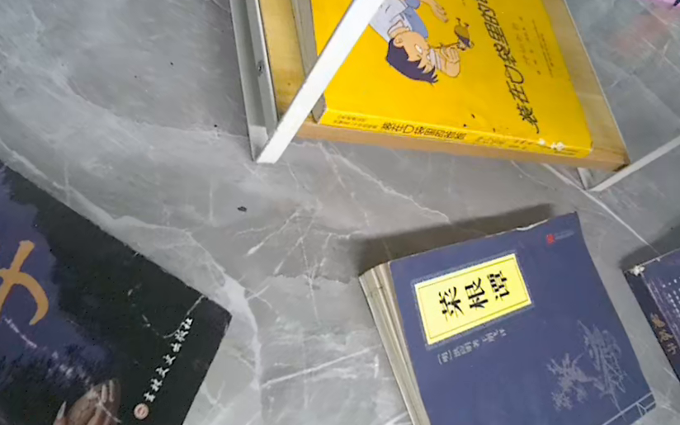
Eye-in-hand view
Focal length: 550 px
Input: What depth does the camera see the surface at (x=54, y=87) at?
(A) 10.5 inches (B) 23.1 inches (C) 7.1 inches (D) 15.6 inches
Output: (A) 10.5 inches
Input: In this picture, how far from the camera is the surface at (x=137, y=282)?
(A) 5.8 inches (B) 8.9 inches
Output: (B) 8.9 inches
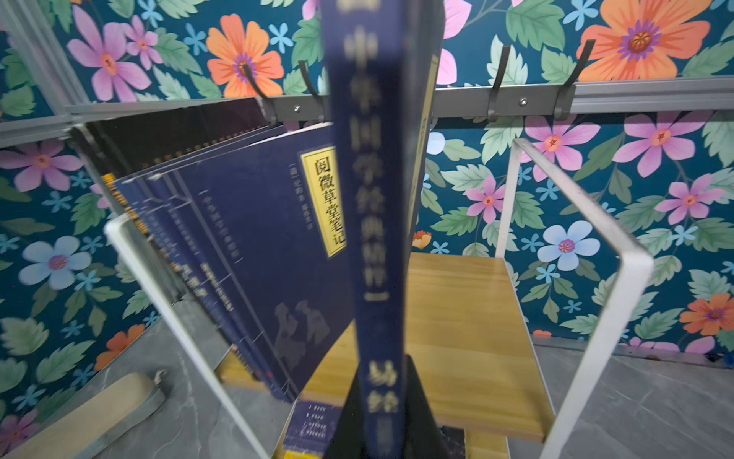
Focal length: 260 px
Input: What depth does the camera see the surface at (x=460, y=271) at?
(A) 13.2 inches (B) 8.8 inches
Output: (A) 13.2 inches
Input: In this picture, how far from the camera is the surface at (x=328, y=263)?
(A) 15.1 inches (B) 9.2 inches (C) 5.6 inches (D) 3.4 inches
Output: (B) 9.2 inches
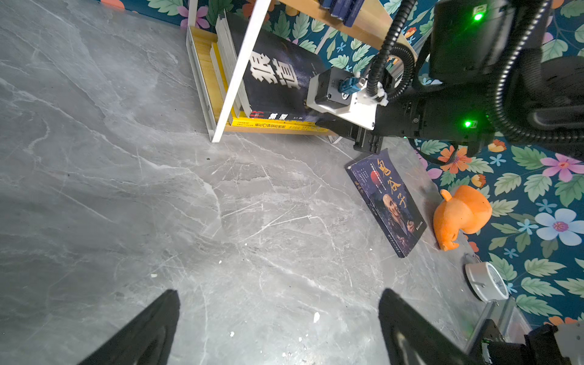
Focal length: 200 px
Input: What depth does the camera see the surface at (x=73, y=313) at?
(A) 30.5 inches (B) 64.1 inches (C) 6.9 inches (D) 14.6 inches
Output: (C) 6.9 inches
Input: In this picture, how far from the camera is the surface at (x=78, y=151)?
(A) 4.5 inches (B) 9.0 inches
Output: (B) 9.0 inches
